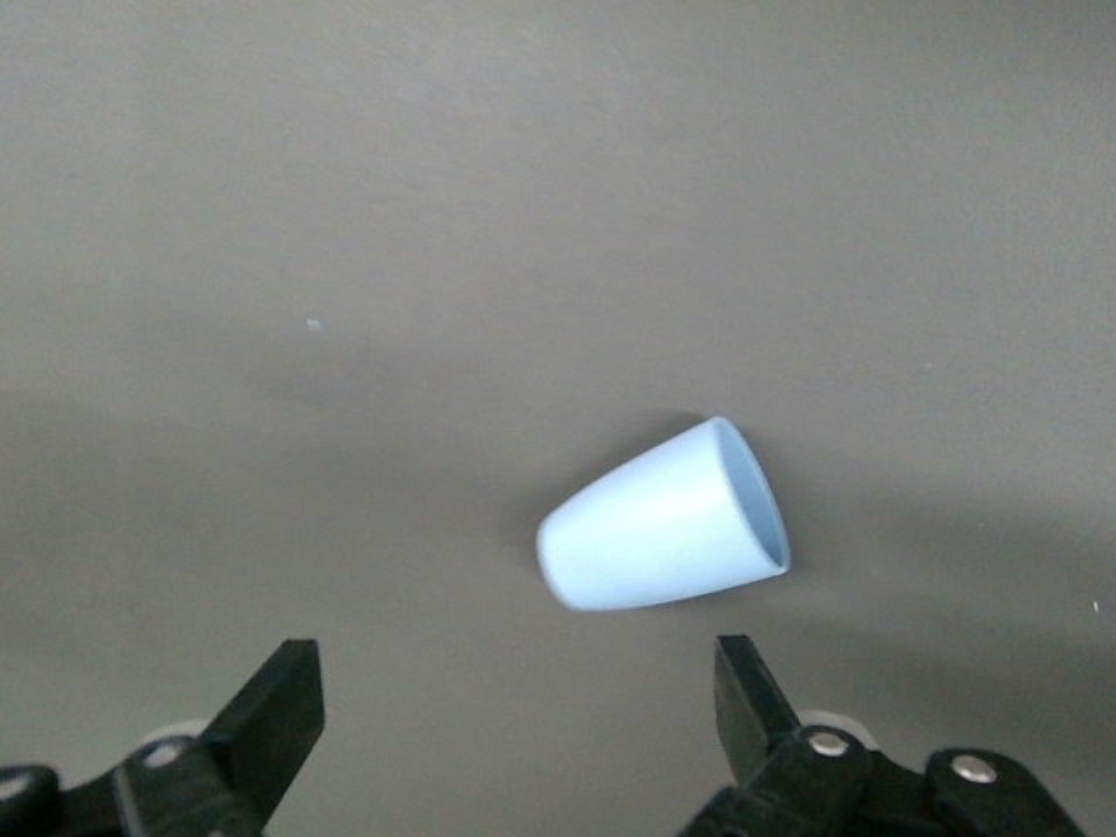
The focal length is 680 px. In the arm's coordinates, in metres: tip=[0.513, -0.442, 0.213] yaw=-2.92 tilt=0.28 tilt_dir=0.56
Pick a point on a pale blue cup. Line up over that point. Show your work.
Pale blue cup: pixel (680, 523)
Spot straight below the gripper: (629, 501)
Gap right in the image ≈ 0.024 m
Gap up in the image ≈ -0.005 m
Image right, in the arm's axes = (cos(yaw), sin(yaw)) = (cos(-2.92), sin(-2.92)) = (-0.976, -0.220)
Image up, in the arm's axes = (-sin(yaw), cos(yaw)) = (0.220, -0.976)
Move = gap right · image right + gap up · image up = 0.024 · (-0.976, -0.220) + (-0.005) · (0.220, -0.976) = (-0.025, 0.000) m
Goal = tip + move = (0.513, -0.442) + (-0.025, 0.000) = (0.488, -0.442) m
Distance to move = √((-0.025)² + 0.000²) = 0.025 m
Lined up to begin with (within 0.02 m)? 0.025 ≥ 0.02, so no
